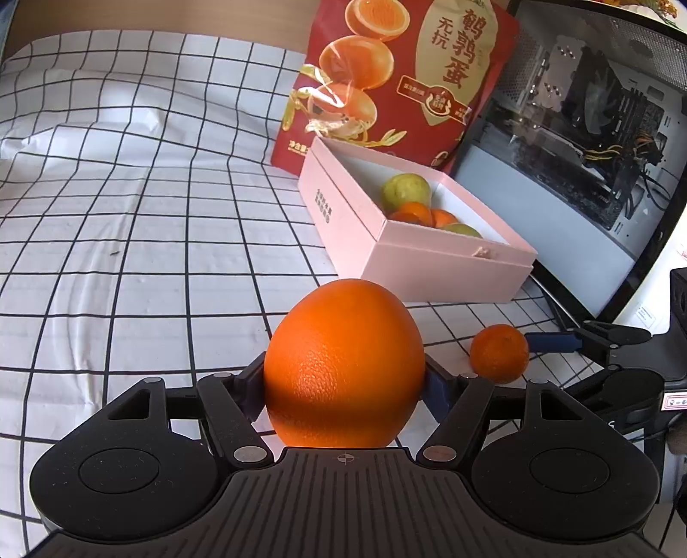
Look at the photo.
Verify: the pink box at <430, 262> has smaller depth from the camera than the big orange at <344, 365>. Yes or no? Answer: no
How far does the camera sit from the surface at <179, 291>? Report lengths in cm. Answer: That's 18.6 cm.
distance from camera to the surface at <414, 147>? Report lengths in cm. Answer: 39.0 cm from the camera.
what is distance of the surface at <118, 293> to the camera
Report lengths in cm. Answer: Estimated at 16.4 cm.
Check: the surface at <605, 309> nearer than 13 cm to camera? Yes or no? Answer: no
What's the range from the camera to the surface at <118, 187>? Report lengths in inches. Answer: Looks like 9.9 in.
